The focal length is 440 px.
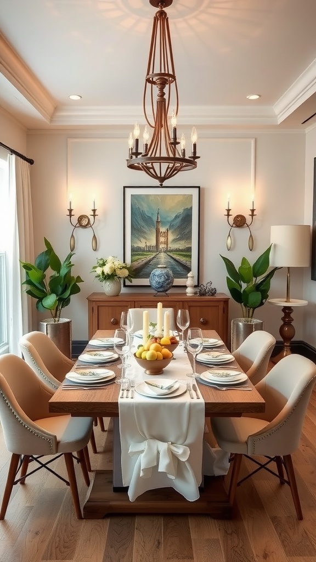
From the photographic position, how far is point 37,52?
132 inches

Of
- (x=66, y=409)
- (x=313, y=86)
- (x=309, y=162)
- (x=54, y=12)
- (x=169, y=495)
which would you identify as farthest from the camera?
(x=309, y=162)

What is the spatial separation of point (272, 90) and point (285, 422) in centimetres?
325

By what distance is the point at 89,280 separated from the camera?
5.25m

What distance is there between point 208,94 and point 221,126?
635mm

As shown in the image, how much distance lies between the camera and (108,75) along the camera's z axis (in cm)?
379

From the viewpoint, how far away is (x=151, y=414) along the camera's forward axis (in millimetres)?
1993

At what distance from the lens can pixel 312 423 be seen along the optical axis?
11.6 ft

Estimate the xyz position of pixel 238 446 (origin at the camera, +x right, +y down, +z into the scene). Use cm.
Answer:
(41, 84, 221)

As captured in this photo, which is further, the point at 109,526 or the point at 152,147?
the point at 152,147

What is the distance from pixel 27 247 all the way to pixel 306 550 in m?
3.91

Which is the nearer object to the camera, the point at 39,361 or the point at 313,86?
the point at 39,361

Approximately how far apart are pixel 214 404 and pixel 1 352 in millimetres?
3013

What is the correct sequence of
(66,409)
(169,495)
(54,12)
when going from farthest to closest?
(54,12), (169,495), (66,409)

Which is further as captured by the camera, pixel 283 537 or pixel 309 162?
pixel 309 162

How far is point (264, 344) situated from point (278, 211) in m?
2.77

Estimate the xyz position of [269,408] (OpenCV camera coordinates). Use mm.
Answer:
(645, 741, 2543)

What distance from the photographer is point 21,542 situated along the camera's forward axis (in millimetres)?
2082

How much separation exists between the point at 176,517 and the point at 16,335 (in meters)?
2.77

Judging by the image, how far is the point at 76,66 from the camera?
361cm

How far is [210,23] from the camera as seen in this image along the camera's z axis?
2918 mm

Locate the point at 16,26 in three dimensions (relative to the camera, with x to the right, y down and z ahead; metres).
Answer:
(-0.94, -1.70, 2.92)

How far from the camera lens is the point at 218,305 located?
4.76 metres
